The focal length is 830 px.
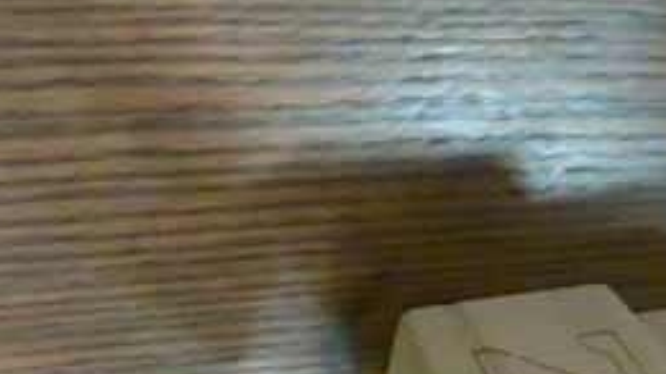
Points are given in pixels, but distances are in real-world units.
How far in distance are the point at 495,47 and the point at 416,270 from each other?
0.094ft

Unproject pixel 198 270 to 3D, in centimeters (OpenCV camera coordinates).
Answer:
(-1.5, 0.9, 9.1)

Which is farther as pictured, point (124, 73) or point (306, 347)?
point (306, 347)

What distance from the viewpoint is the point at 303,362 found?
10.3 cm

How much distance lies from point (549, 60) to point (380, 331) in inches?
1.52

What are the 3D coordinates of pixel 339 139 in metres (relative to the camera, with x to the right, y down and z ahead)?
(0.001, -0.005, 0.086)

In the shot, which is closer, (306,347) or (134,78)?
(134,78)

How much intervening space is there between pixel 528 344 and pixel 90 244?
5.1cm

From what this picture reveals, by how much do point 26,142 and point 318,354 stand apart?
44mm

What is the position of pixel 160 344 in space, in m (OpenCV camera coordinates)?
(-0.020, 0.018, 0.095)

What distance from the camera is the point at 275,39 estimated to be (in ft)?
0.26

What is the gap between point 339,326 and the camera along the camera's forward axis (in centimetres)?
10.1

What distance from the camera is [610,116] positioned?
0.311 ft

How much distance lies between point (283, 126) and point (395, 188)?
0.02 m

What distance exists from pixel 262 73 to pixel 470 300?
4.2 cm

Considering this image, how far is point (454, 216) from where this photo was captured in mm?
96

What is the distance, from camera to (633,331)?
0.329 feet

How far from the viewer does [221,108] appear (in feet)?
0.27

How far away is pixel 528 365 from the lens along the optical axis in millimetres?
95

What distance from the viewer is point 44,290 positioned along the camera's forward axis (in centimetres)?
8.7
